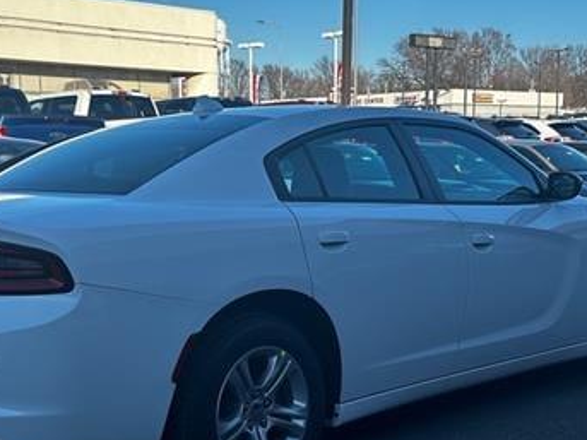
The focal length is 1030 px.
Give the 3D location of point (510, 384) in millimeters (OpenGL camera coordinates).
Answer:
(1264, -957, -6004)

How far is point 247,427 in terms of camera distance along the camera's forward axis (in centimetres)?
394

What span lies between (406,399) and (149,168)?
1557 mm

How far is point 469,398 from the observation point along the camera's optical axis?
5.69 meters

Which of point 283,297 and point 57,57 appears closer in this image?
point 283,297

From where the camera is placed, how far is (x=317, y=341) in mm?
4248

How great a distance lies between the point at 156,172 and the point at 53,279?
0.87 meters

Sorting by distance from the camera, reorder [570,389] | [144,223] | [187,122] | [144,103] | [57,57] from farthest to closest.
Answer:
[57,57] > [144,103] > [570,389] > [187,122] > [144,223]

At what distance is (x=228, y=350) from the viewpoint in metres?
3.79

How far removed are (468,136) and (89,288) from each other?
2628mm

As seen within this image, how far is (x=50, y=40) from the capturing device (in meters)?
48.7

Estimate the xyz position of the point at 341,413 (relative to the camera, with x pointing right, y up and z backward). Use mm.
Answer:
(203, -817, -4335)

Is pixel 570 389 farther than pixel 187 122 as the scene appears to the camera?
Yes

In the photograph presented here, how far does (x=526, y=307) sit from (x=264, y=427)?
182 cm

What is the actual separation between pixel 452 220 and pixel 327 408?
1.10m

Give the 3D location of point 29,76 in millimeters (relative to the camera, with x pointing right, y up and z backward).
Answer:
(-12469, 6793, -48782)

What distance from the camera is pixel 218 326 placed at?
150 inches

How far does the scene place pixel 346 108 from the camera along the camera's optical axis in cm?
483

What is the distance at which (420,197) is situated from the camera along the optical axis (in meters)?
4.81

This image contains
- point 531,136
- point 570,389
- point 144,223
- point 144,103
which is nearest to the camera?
point 144,223

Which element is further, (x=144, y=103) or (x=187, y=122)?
(x=144, y=103)

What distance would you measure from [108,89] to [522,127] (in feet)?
40.9

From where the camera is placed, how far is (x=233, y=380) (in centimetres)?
389
